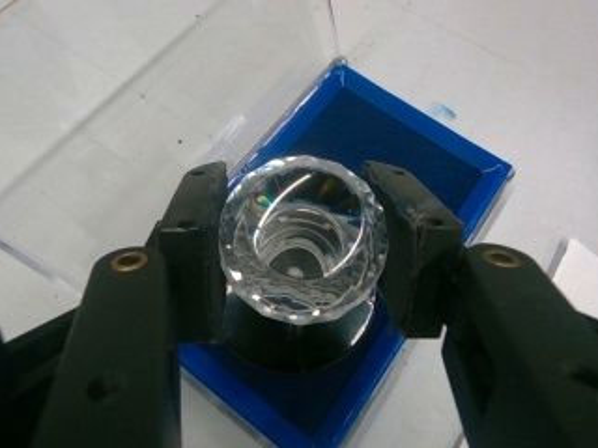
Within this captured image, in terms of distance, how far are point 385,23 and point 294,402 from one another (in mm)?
181

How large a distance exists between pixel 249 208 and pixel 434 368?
3.92 inches

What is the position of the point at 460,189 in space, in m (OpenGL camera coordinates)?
(0.061, 0.013, -0.158)

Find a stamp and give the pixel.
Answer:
(303, 239)

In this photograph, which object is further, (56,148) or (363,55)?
(363,55)

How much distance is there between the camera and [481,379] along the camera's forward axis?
0.071 meters

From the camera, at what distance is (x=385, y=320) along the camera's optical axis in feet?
0.453

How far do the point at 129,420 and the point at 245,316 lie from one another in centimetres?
6.4

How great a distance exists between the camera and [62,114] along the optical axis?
0.566 feet

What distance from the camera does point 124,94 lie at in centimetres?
17.9

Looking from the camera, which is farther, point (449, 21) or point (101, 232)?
point (449, 21)

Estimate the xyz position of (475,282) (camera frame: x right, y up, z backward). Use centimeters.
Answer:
(3.1, -1.0, -7.3)

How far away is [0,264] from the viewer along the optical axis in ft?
0.484

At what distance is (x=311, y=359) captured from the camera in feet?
0.355

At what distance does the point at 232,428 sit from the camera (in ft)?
0.442

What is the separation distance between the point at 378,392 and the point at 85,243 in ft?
0.401

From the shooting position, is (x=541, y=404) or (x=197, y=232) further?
(x=197, y=232)

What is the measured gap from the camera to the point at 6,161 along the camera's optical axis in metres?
0.162
